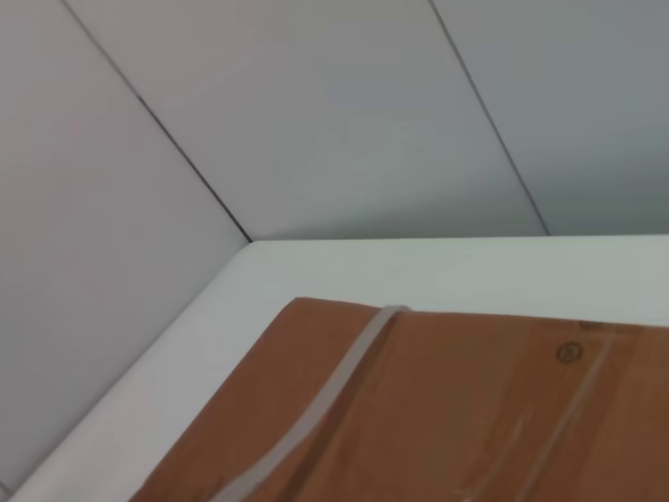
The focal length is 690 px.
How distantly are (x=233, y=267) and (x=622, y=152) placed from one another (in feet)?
1.86

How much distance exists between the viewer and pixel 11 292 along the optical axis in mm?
783

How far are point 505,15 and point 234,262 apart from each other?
56.6 centimetres

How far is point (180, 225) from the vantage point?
92.7cm

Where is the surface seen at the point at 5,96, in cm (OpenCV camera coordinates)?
(-37.1, -17.5, 78.5)

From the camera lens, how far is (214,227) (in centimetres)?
96.1

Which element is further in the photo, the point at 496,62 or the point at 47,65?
the point at 47,65

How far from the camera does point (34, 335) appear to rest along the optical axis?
800 mm

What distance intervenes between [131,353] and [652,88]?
25.95 inches

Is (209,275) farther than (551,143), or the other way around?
(209,275)

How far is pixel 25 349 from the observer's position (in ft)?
2.61

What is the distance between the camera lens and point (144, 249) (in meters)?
0.89

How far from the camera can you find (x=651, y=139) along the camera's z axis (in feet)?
1.75

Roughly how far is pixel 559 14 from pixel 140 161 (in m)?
0.57

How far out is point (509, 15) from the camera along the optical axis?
0.51m

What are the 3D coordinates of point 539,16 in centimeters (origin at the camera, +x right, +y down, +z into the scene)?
(14.8, -17.0, 50.4)

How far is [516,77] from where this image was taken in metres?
0.54

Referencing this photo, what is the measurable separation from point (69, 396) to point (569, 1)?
68.6 cm

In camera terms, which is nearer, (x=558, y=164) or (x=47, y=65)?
(x=558, y=164)

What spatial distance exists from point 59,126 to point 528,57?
55.9 cm

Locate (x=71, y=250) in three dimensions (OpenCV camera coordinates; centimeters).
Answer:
(-31.2, -0.1, 82.6)
